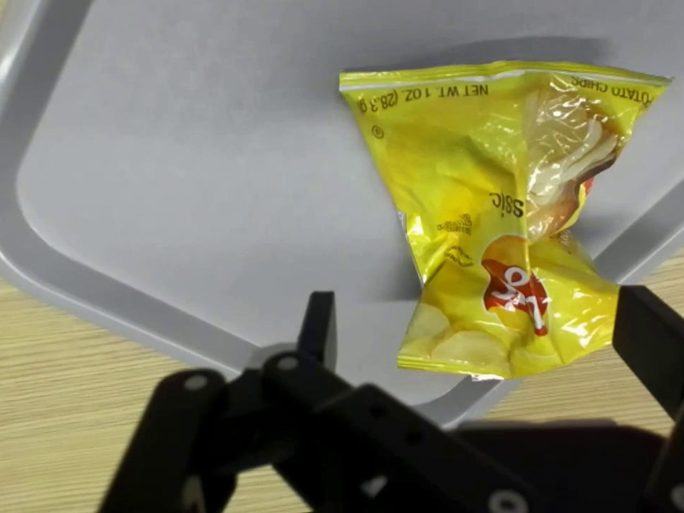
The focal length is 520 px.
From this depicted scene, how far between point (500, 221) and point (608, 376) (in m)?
0.179

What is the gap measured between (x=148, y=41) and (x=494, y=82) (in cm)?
14.5

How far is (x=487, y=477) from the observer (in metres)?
0.074

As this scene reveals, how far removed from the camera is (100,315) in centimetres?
28.1

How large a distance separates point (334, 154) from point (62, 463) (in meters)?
0.292

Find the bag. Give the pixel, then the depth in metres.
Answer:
(465, 163), 0.226 metres

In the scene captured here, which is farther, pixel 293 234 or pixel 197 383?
pixel 293 234

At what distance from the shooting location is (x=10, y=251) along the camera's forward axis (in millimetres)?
263

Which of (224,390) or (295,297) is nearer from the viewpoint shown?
(224,390)

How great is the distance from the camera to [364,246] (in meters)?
0.284

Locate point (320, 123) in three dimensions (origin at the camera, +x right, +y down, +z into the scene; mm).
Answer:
(-10, -62, 245)

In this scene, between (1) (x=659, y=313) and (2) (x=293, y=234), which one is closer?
(1) (x=659, y=313)

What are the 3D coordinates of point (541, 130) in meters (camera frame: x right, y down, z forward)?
(0.082, -0.052, 0.209)

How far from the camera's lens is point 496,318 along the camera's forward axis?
0.826ft

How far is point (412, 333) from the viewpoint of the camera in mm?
273

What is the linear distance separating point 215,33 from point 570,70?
0.148 metres

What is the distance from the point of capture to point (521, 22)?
0.220 m

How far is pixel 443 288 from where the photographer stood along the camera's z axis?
26.7 centimetres
